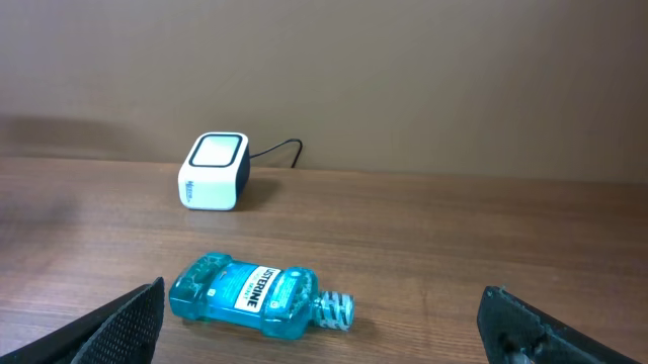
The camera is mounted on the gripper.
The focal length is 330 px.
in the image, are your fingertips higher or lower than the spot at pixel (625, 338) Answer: higher
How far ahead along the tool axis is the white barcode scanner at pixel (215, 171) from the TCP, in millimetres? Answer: 373 millimetres
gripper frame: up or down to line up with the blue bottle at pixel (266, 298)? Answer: down
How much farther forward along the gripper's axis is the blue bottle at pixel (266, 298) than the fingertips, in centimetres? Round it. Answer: 14 centimetres
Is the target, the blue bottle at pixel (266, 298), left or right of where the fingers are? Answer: left
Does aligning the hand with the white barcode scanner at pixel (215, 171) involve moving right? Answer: no
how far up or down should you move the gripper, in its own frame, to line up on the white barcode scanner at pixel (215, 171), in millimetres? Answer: down: 117 millimetres
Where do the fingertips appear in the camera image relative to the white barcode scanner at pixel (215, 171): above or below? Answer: below
